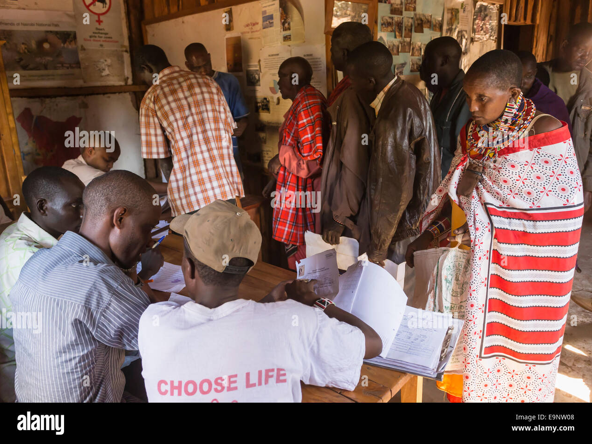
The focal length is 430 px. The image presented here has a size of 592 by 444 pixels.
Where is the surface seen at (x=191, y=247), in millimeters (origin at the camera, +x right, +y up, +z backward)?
(-269, -66, -1106)

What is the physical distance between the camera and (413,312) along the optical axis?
1520mm

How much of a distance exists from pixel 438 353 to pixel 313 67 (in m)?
2.45

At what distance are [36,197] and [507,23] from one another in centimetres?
487

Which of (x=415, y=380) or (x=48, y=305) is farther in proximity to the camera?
(x=415, y=380)

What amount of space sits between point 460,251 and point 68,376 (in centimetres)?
145

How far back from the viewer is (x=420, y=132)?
2.12 meters

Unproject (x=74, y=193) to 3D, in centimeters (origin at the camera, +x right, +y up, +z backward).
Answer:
(-88, 11, -171)

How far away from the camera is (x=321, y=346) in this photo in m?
1.10

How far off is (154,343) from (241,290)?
32.1 inches

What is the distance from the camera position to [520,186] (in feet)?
5.19

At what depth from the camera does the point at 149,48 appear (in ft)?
10.1

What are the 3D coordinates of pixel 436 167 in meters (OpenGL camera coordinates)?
(0.75, 0.29, -2.28)

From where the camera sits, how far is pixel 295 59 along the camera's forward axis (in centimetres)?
282

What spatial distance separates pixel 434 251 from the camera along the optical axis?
1790 mm

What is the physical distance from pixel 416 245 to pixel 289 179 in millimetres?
1173

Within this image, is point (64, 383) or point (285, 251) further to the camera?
point (285, 251)

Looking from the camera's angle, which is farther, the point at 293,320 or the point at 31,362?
the point at 31,362

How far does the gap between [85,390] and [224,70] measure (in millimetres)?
3412

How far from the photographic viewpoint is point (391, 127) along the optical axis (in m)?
2.08

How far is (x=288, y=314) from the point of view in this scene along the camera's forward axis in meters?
1.05

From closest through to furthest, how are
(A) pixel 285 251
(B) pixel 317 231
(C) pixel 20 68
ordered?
(B) pixel 317 231 < (A) pixel 285 251 < (C) pixel 20 68

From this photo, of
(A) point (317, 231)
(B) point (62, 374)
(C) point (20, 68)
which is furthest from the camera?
(C) point (20, 68)
